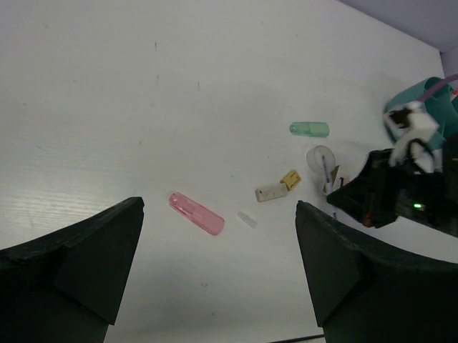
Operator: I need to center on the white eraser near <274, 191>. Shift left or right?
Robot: right
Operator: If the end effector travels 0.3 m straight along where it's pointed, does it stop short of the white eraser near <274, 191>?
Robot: no
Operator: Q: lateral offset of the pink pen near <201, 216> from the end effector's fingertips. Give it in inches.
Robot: 1.3 in to the left
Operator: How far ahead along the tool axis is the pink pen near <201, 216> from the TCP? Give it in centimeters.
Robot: about 11.8 cm
